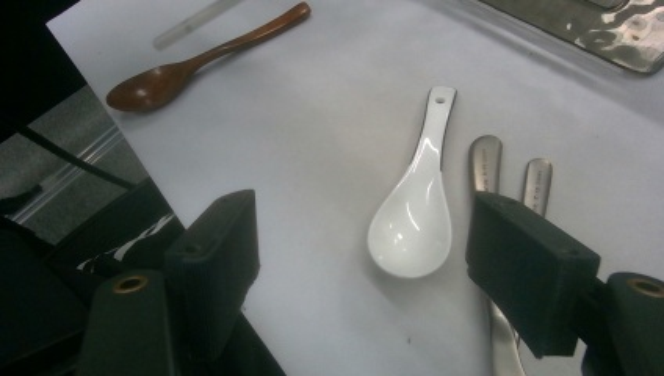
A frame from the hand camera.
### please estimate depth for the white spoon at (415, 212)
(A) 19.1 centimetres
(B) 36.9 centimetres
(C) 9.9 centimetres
(A) 19.1 centimetres

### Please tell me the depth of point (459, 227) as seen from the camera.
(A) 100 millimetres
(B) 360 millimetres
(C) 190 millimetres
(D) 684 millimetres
(C) 190 millimetres

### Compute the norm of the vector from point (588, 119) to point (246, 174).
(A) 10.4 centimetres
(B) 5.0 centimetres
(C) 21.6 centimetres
(C) 21.6 centimetres

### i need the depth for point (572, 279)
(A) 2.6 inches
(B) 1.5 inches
(A) 2.6 inches

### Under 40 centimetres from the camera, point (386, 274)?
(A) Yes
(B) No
(A) Yes

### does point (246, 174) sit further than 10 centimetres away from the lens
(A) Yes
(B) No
(A) Yes

